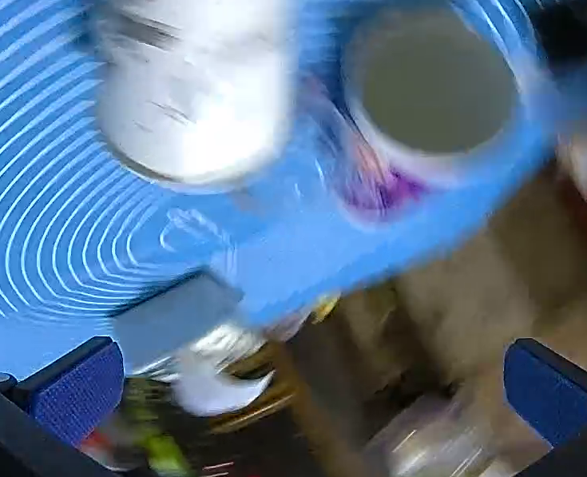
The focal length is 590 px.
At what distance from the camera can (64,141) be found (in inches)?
10.95

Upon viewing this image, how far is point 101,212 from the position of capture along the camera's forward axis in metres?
0.349

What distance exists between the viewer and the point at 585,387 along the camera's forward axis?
0.311 ft

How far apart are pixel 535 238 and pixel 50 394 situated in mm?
1165

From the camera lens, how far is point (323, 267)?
2.054 feet

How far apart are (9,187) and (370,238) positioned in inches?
15.35

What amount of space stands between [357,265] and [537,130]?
0.248 meters

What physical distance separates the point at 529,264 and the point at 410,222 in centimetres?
59.8

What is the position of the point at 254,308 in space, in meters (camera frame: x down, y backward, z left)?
(0.074, -0.640, 0.042)

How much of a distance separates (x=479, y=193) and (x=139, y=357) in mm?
400

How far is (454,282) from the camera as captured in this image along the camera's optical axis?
1303 millimetres

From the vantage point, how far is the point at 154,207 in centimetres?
37.1

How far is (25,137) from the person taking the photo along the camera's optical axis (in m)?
0.262

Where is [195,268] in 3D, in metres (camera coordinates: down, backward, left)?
(0.024, -0.480, 0.079)

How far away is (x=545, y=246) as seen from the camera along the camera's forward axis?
1.135 meters

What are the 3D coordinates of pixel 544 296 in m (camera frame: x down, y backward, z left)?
(0.114, -1.077, -0.479)

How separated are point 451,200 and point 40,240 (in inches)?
16.45

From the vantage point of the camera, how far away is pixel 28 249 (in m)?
0.346
